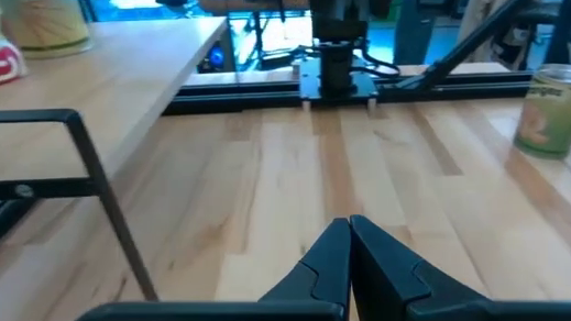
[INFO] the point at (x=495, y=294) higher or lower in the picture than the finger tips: lower
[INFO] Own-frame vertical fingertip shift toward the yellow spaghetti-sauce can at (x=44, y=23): up
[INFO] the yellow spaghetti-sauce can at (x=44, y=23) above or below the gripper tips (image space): above
